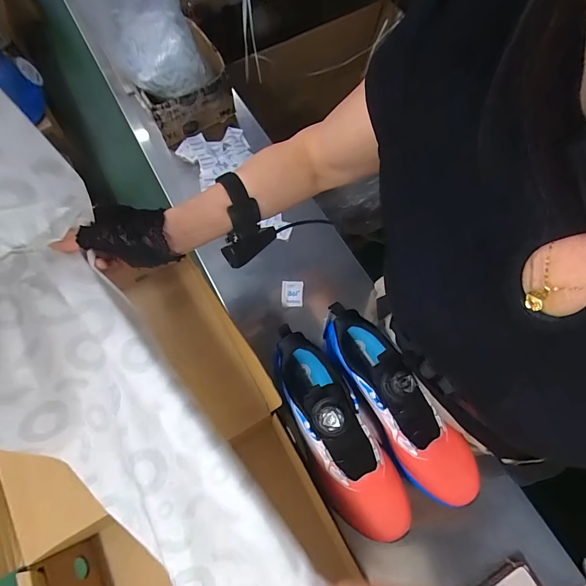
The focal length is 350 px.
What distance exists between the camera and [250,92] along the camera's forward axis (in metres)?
1.193

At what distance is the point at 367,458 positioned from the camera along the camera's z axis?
0.426 m

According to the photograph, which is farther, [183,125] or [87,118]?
[87,118]

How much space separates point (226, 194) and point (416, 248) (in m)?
0.219

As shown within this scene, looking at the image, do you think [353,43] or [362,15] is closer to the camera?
[362,15]

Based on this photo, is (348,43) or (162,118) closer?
(162,118)

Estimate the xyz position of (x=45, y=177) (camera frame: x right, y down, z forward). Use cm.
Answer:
(-20.4, -9.5, 29.2)

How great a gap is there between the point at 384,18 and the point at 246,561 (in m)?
1.465

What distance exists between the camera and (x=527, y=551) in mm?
455

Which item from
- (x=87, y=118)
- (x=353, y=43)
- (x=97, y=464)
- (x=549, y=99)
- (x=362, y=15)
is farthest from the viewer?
(x=353, y=43)

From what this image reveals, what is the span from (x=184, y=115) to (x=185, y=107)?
0.055 ft

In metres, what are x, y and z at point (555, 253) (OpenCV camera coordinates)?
(0.137, -0.021, 0.185)

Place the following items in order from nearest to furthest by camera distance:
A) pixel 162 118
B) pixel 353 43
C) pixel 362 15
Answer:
pixel 162 118, pixel 362 15, pixel 353 43

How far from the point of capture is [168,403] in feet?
1.072

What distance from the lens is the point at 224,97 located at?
2.304 feet

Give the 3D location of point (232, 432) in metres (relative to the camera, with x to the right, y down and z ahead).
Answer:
(-0.075, 0.171, 0.435)

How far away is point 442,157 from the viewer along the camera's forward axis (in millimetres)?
331

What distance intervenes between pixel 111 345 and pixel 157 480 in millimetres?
158

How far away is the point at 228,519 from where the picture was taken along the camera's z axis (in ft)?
1.290

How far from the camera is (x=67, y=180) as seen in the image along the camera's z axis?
316mm

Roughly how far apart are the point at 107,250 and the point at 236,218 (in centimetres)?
14.1

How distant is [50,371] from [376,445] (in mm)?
378

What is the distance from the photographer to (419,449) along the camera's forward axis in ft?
1.423
